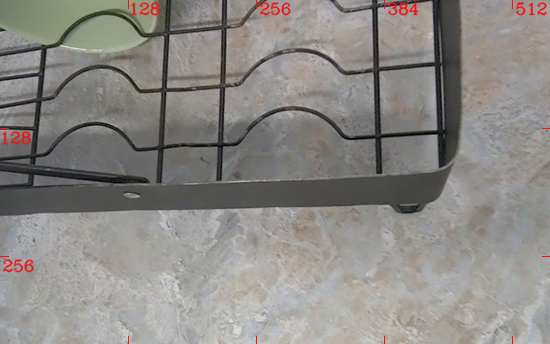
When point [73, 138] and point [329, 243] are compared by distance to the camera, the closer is point [329, 243].
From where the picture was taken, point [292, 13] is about 298 mm away.
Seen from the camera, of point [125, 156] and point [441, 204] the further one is point [125, 156].
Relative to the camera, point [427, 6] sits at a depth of 278 mm.
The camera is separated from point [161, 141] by 296 mm.
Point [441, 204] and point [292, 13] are 150 mm apart.
